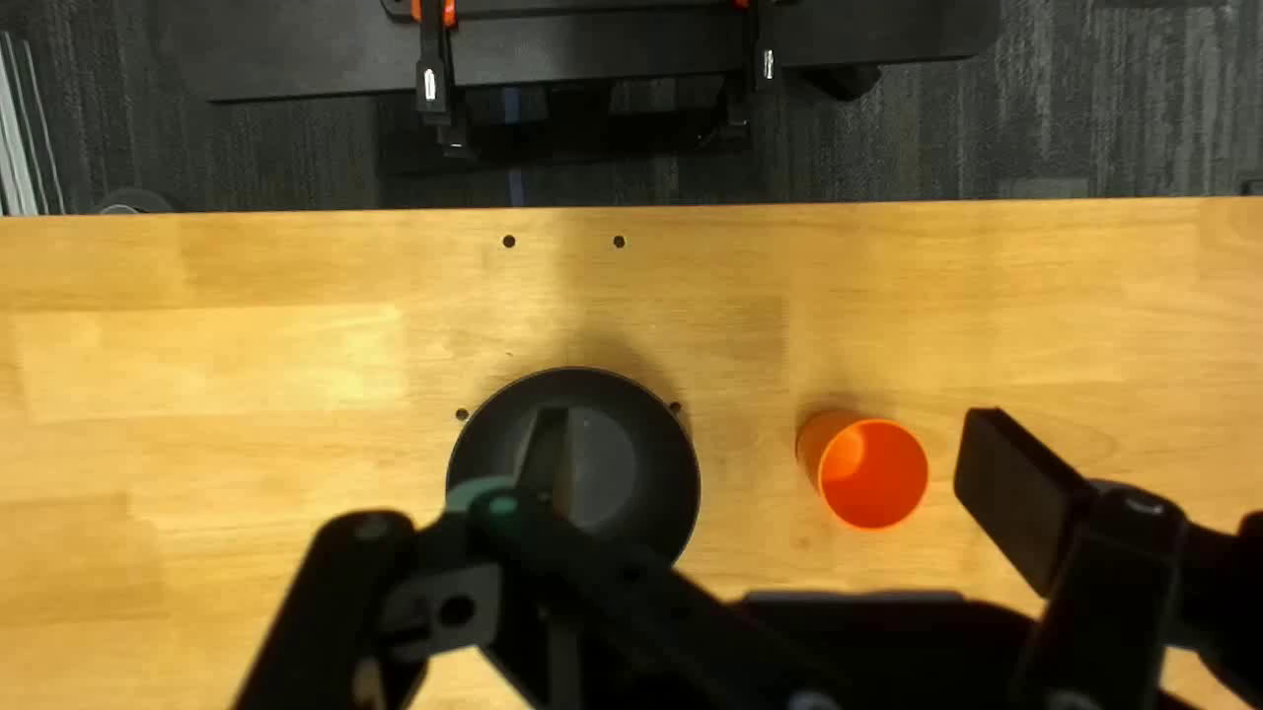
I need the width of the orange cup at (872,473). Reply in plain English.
Side to side, the width of the orange cup at (872,473) is about 10 centimeters.
